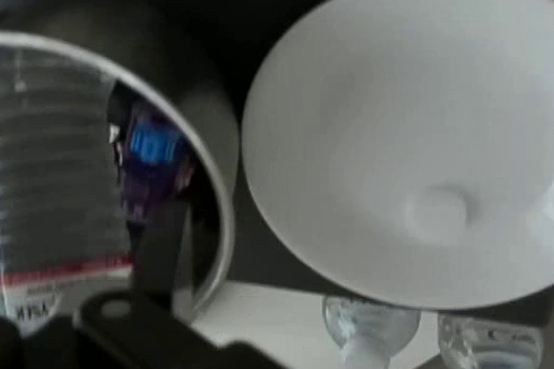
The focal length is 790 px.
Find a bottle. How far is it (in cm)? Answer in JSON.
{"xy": [492, 350], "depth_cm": 46.9}
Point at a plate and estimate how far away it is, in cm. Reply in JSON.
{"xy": [445, 119], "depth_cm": 34.2}
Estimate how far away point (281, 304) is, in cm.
69.0
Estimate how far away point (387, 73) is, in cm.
33.4
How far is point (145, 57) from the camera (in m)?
0.292
